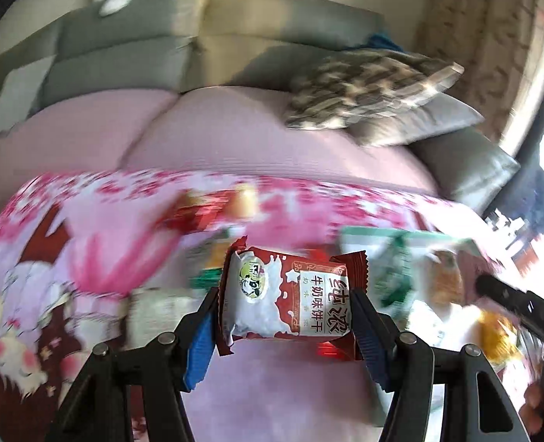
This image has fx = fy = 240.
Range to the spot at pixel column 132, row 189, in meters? 0.31
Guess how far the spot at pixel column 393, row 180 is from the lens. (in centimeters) 46
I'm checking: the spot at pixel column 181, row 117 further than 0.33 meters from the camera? Yes.
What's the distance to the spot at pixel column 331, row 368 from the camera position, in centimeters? 18
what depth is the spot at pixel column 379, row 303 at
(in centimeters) 24
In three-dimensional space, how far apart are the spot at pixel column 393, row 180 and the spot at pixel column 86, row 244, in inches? 22
